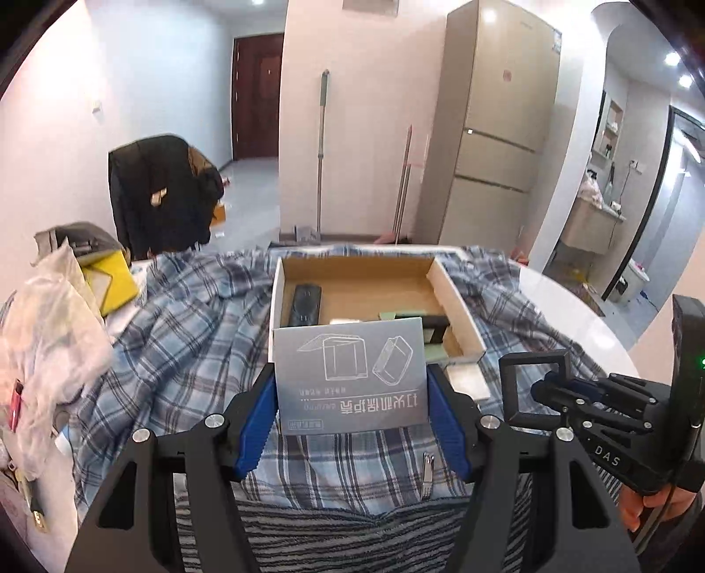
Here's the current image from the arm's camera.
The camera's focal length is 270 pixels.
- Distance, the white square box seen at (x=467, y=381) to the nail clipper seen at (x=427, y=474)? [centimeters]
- Approximately 11.4 centimeters.
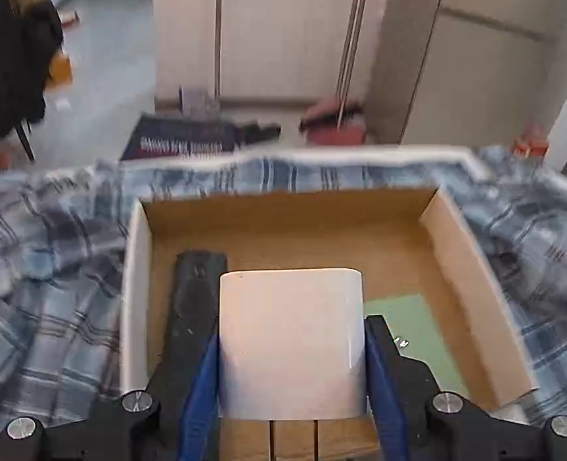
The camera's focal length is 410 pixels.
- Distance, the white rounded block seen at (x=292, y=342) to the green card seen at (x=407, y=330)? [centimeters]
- Approximately 19.4 centimeters.
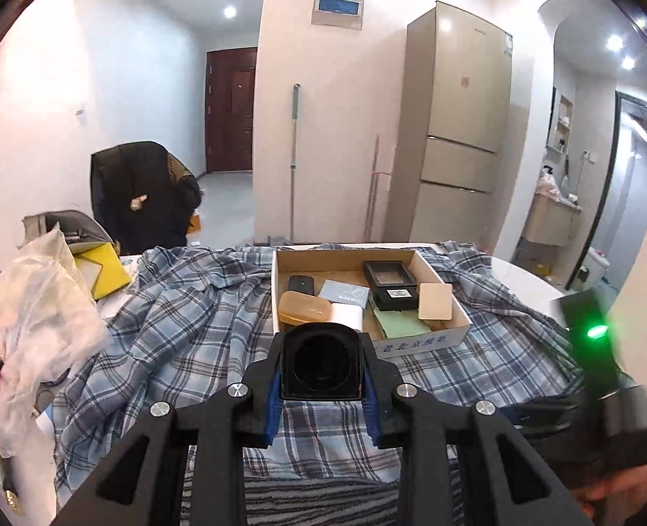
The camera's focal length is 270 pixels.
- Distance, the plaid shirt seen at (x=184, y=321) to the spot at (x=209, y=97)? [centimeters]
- Approximately 445.9 centimeters.
